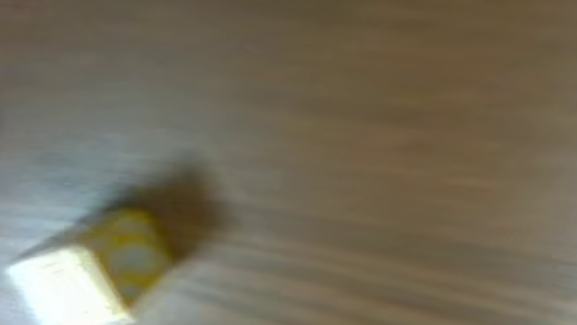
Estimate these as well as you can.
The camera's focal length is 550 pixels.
(1) Estimate depth: pixel (390, 171).
(1) 5.1 cm (2) 17.3 cm (3) 2.8 cm (4) 9.4 cm
Solution: 2
(2) Checking: how far is pixel (344, 124) from my camera right now?
(1) 17.3 cm (2) 38.8 cm (3) 25.9 cm (4) 58.1 cm
Solution: 1
(3) What distance is pixel (510, 92) from the camera at?
(1) 15.1 cm (2) 7.3 cm
Solution: 1
